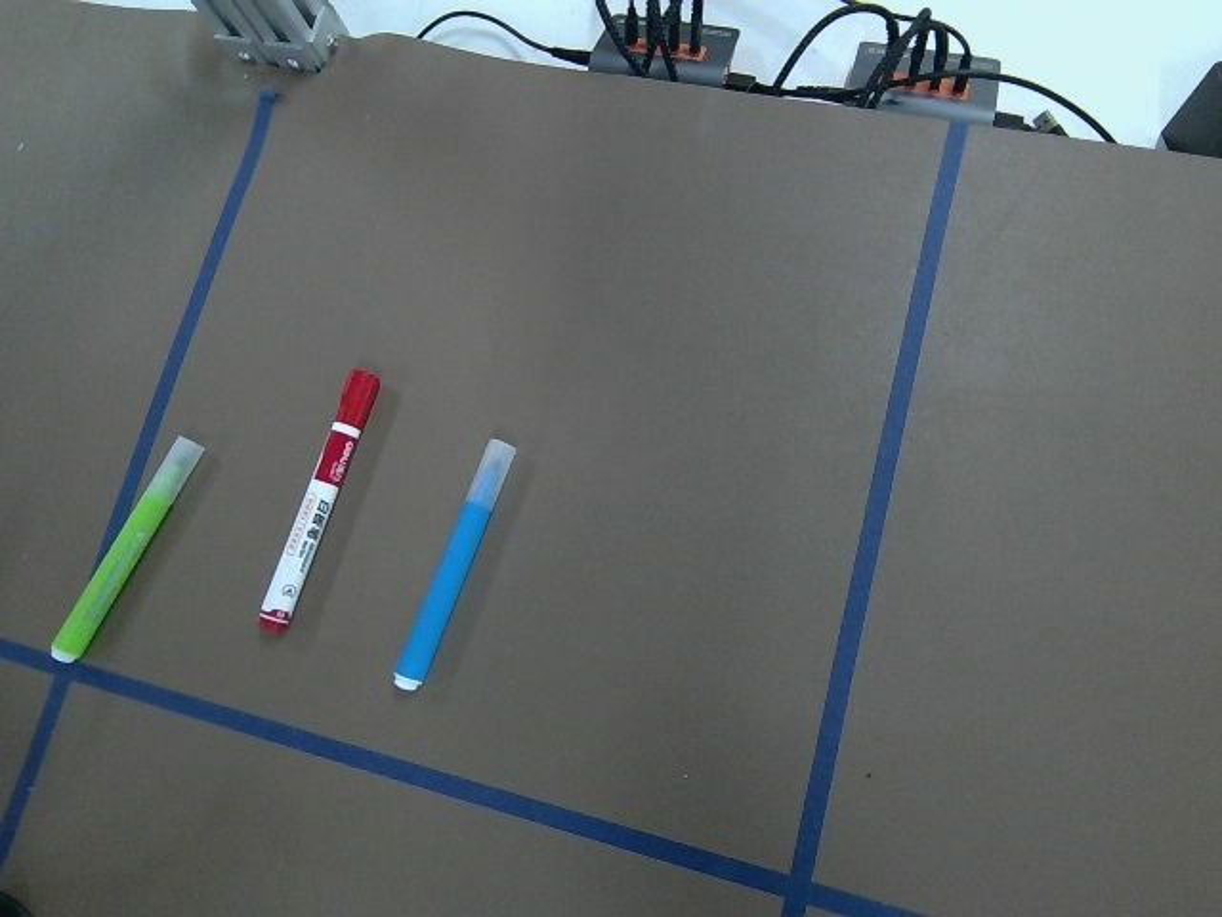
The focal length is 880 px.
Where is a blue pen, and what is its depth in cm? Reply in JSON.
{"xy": [413, 667], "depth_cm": 43.7}
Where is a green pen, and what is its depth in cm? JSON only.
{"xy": [69, 644], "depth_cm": 46.4}
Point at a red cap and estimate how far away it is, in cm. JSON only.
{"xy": [363, 386], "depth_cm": 47.8}
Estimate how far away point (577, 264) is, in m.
0.489
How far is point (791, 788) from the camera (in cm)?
41.1
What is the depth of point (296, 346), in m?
0.501
